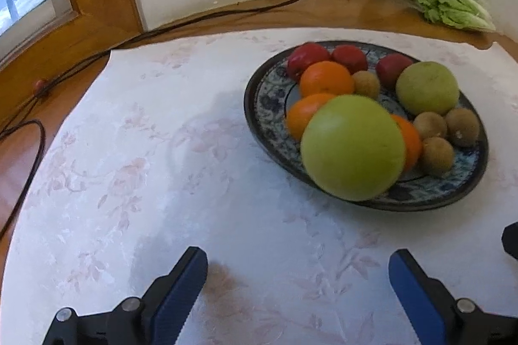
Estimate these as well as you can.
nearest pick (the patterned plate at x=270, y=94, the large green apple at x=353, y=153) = The large green apple
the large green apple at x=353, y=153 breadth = 4 cm
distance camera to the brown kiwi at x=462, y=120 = 14 cm
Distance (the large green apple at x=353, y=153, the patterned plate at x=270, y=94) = 11 cm
